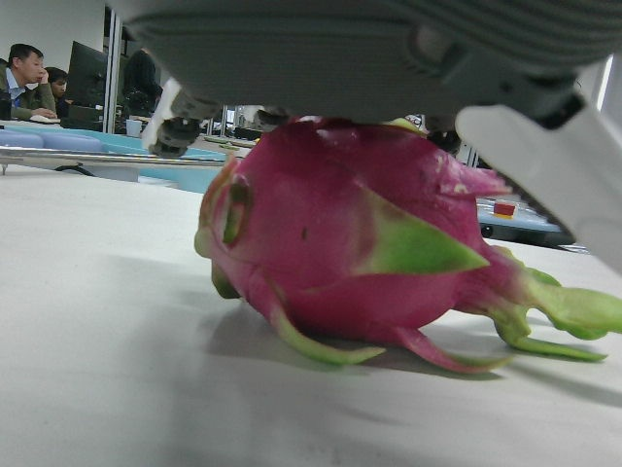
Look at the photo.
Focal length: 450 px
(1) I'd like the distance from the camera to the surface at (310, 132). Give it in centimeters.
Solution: 17.0 centimeters
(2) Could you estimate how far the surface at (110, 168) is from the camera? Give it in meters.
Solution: 0.598 meters
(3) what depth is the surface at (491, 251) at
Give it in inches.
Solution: 7.8 inches
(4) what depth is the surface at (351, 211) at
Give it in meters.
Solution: 0.162 meters
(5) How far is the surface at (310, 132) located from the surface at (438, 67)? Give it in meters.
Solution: 0.092 meters
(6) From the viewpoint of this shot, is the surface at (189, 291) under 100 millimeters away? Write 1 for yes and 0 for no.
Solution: 0
